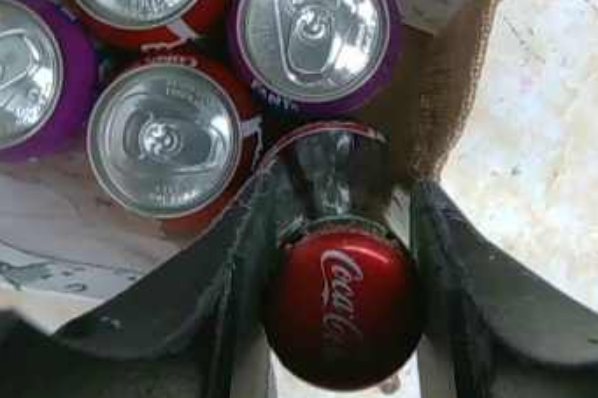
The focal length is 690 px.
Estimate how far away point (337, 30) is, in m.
0.24
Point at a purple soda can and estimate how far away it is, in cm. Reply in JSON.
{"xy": [313, 16], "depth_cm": 23.9}
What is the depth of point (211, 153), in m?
0.24
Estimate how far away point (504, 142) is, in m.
0.36
